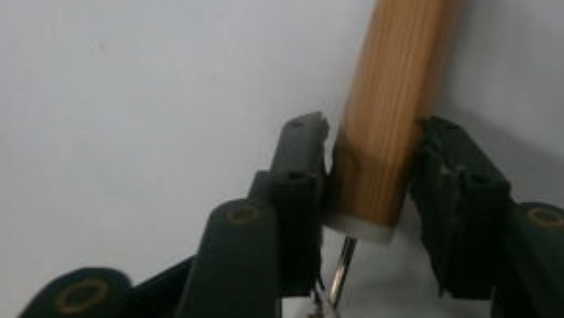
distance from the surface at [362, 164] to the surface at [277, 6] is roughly 7 cm
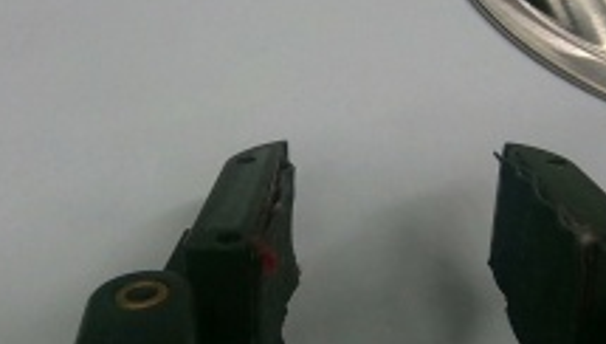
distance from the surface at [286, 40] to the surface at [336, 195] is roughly 5 cm
